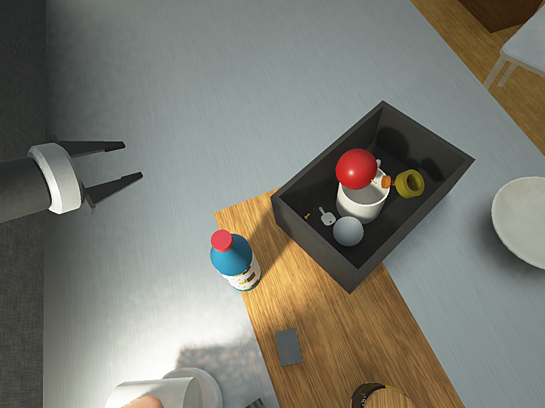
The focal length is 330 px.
### Is the ball near <348, 231> located more distant from the camera compared to the bottle near <235, 260>? Return a boolean.
true

### Is pixel <34, 94> less than 40 centimeters away from where the picture was taken? Return a boolean.
false

### How far apart, point to point, are the ball near <348, 231> and the block near <288, 347>? Round it.
about 23 centimeters

### Quick one: depth of pixel <518, 154>? Round it.
about 70 centimeters

